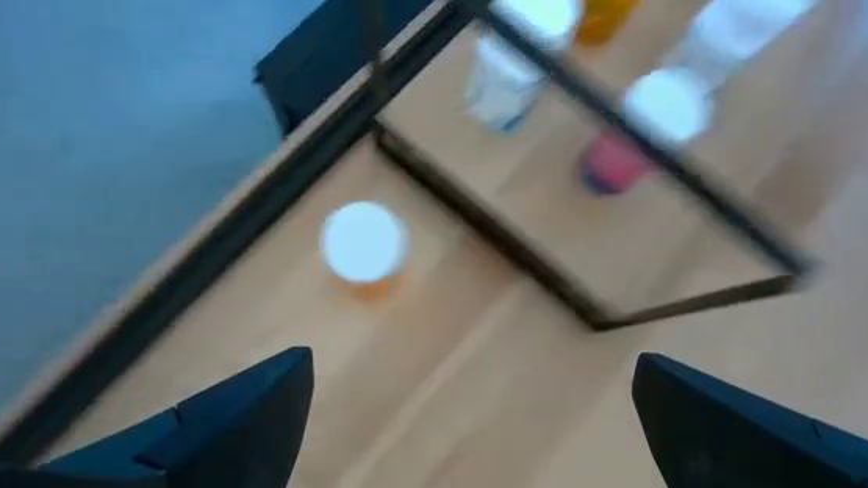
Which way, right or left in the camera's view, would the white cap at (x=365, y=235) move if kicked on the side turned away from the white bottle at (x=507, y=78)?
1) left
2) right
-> 2)
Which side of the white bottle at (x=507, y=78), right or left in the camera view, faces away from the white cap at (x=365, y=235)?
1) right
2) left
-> 1)
